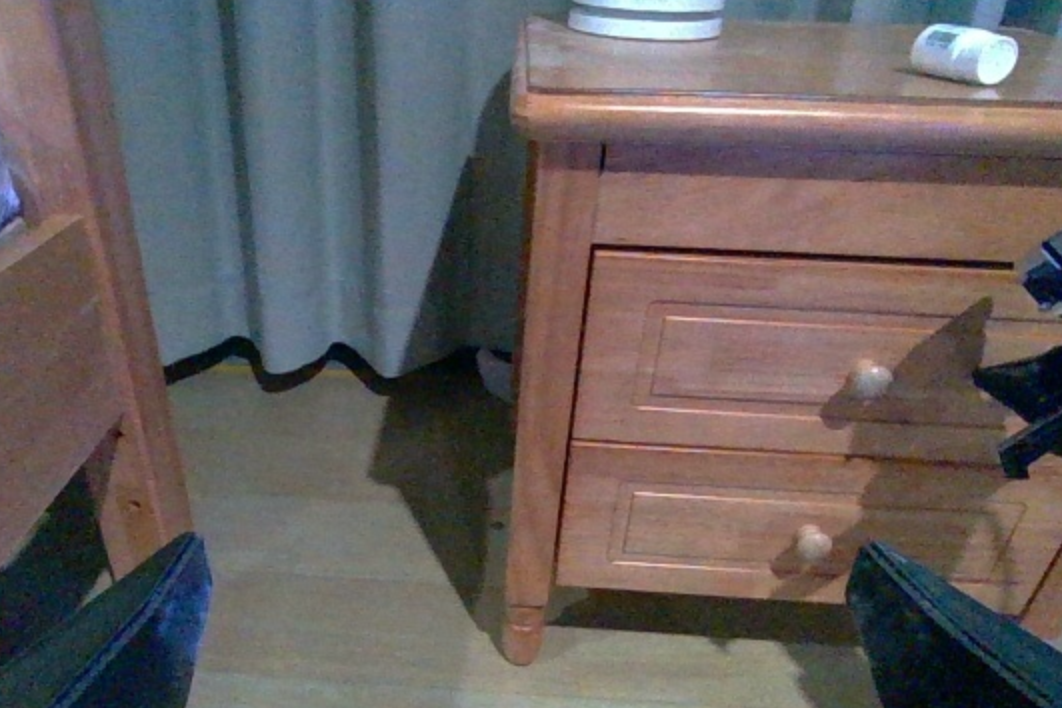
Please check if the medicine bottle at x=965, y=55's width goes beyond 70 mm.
No.
